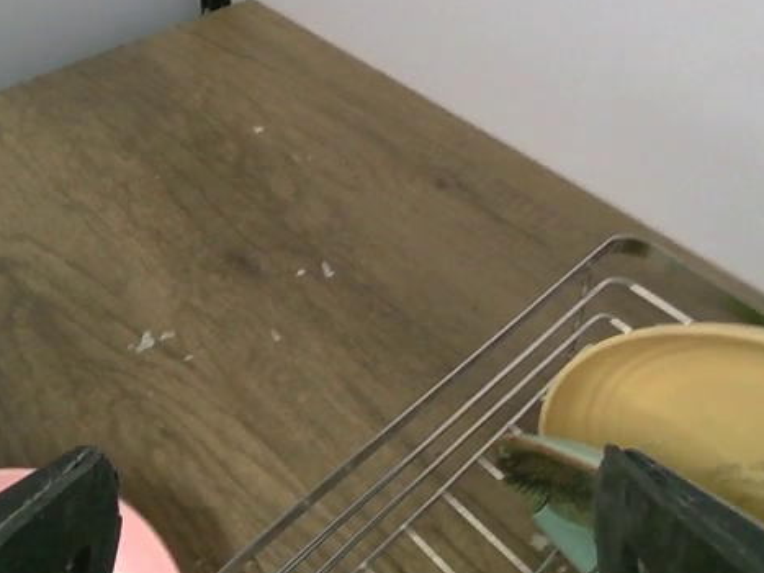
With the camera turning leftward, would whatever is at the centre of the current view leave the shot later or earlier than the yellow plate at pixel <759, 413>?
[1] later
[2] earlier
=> 1
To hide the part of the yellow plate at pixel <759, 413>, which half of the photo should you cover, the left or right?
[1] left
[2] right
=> 2
